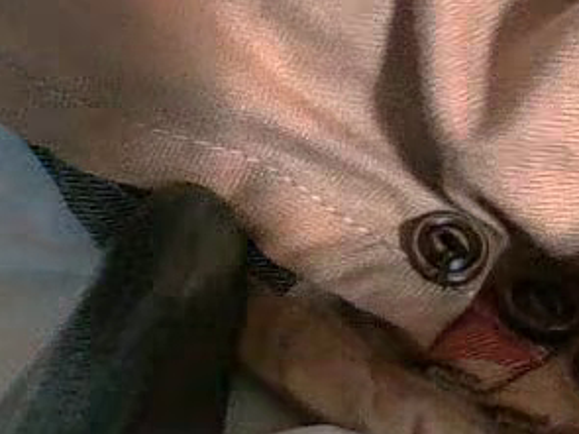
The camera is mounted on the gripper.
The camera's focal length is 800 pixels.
How far off is the crumpled brown shirt at (x=424, y=65) from whoever took this picture? Roughly is fine. Answer: approx. 4 inches
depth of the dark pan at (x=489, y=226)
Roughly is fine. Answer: not in view
